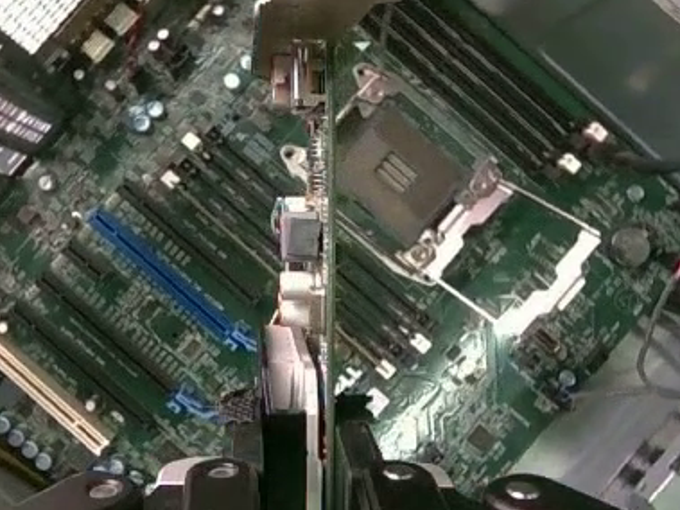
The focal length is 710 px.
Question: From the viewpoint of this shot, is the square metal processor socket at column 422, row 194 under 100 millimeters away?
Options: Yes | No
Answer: No

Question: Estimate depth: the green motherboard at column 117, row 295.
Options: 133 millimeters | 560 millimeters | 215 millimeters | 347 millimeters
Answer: 347 millimeters

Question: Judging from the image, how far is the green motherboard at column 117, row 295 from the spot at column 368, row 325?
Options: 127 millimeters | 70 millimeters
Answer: 127 millimeters

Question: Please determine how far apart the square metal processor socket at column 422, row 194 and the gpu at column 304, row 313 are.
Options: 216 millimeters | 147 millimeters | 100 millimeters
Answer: 216 millimeters

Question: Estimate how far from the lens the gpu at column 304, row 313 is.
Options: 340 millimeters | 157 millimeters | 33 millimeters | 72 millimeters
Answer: 157 millimeters

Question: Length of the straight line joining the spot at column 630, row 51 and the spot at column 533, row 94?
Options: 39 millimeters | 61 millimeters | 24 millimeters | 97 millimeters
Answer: 61 millimeters

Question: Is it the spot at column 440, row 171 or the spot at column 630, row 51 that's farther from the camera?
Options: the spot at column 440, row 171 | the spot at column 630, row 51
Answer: the spot at column 440, row 171

